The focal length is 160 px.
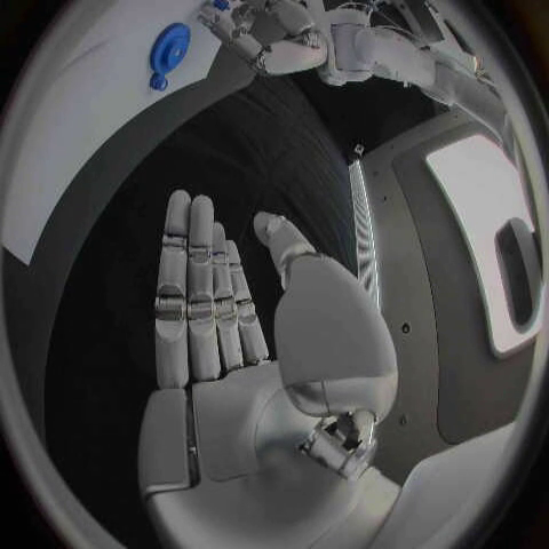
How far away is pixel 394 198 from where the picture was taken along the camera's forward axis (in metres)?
1.66

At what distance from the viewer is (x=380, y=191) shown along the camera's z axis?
1915 millimetres

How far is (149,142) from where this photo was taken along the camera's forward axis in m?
0.20

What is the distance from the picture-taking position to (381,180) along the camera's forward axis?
193.0cm

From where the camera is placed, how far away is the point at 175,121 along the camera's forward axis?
0.24m

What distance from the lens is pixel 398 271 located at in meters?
1.42

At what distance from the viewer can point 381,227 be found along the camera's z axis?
177.8 centimetres

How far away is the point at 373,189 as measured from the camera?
2055 millimetres
